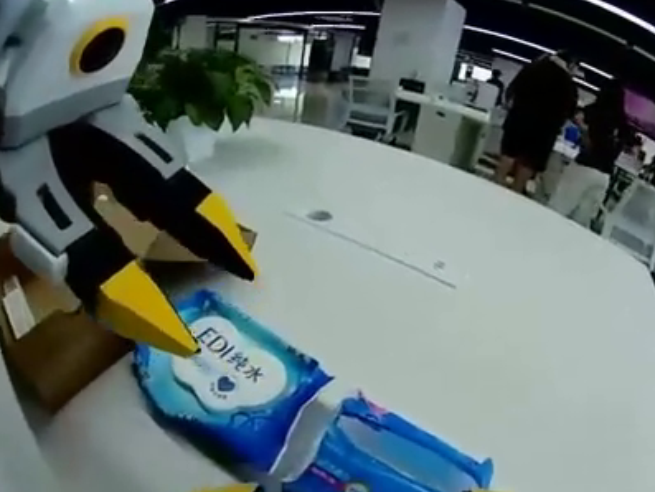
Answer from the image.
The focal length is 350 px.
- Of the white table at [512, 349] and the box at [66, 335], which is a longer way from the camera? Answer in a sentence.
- Depth comparison of the white table at [512, 349] and the box at [66, 335]: the farther is the white table.
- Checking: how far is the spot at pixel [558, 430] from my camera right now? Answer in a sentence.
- The z-distance from the camera to the spot at pixel [558, 430] is 25.7 cm.
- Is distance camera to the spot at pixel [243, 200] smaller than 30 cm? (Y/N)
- N
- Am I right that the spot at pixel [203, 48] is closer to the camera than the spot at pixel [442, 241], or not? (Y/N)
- N
